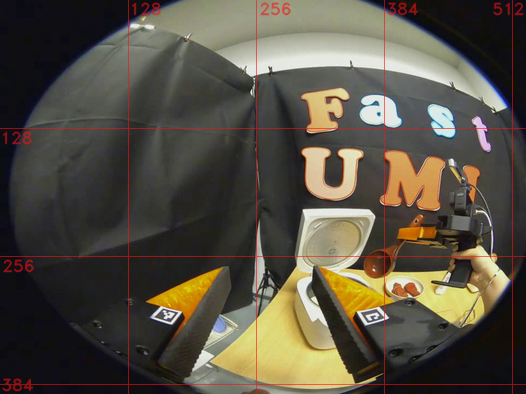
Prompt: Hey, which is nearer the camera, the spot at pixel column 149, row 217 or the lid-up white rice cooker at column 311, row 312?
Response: lid-up white rice cooker at column 311, row 312

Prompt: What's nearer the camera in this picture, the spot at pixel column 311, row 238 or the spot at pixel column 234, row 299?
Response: spot at pixel column 311, row 238

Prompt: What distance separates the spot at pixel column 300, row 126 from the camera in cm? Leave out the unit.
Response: 91.7

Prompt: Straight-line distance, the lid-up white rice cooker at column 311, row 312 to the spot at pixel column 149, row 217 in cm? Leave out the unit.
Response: 58.2

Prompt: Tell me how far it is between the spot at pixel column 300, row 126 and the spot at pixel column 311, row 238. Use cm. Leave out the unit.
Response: 75.5

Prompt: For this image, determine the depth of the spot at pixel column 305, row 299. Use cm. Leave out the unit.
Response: 39.6

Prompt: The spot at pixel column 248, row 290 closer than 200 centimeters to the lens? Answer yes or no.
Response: Yes

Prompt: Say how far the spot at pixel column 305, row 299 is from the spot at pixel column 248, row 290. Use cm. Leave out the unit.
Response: 95.7

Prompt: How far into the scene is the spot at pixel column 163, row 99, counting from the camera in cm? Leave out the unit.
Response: 49.2

